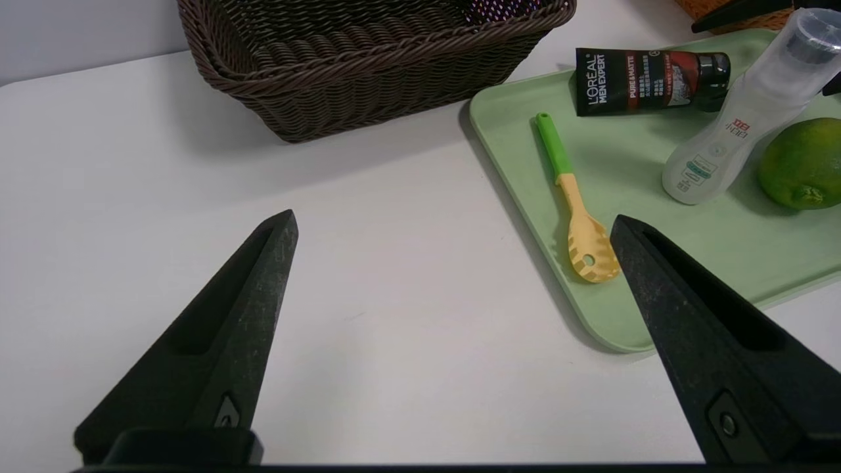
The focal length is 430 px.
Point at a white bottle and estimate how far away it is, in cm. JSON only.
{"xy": [772, 92], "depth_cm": 25.7}
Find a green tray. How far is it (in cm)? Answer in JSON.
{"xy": [766, 245], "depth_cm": 33.8}
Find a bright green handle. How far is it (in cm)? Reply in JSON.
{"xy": [562, 165], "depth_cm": 35.6}
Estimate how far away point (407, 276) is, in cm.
32.0
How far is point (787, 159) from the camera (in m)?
0.33
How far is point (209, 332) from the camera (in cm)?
7.7
